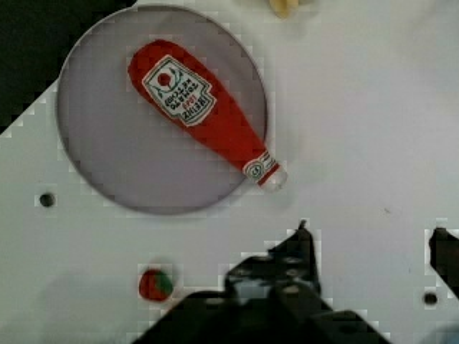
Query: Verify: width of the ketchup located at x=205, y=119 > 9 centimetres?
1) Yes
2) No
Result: 2)
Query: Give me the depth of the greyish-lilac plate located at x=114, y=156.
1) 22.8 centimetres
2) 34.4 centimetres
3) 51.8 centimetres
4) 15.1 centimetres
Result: 3)
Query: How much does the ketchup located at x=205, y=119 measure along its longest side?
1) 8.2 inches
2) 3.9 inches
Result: 1)
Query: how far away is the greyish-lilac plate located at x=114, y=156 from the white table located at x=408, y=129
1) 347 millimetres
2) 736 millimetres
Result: 1)
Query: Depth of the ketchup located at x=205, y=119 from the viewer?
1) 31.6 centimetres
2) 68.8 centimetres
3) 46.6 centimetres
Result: 3)
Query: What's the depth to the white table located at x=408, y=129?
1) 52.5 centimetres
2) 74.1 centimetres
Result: 1)
